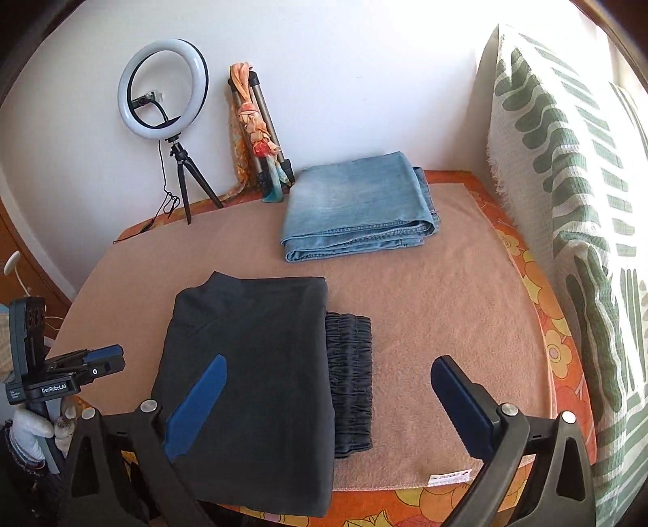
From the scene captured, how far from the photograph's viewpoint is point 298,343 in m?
0.219

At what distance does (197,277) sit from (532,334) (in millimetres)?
520

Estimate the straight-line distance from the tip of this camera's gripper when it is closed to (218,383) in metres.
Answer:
0.060

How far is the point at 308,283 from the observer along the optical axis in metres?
0.299

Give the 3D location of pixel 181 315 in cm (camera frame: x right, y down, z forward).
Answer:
(-20.3, 5.0, 30.5)

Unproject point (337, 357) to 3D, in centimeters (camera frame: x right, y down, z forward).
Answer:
(1.1, 7.4, 22.8)

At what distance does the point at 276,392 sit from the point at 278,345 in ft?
0.176

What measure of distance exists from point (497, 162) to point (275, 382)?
55.4 cm

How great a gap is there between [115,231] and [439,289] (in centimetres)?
113.9

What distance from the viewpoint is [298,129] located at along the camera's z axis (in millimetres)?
493

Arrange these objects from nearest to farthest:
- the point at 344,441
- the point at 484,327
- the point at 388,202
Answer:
1. the point at 344,441
2. the point at 484,327
3. the point at 388,202

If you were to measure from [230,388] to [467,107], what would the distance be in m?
0.677

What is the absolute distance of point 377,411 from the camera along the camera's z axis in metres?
0.217

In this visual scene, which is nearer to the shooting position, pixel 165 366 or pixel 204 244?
pixel 165 366

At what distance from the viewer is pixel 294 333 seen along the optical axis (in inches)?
9.20

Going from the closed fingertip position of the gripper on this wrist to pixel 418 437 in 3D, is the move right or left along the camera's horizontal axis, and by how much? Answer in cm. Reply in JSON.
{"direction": "right", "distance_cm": 8.7}

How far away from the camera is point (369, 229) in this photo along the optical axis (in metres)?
0.361

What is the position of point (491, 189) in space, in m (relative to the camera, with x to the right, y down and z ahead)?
(0.364, -0.197, 0.434)

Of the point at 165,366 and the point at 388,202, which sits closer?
the point at 165,366

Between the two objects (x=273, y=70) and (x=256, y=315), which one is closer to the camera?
(x=256, y=315)

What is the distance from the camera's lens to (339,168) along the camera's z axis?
19.72 inches

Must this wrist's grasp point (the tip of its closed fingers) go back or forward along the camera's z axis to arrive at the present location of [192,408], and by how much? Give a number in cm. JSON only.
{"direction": "back", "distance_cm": 5.7}

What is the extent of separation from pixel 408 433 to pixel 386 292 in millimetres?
176

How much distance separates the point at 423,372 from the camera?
23.4 centimetres

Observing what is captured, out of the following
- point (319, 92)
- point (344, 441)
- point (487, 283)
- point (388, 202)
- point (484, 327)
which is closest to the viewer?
point (344, 441)

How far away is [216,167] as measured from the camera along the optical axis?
570 millimetres

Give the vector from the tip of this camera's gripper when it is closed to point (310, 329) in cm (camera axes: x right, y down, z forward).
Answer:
(-1.6, 1.0, 9.5)
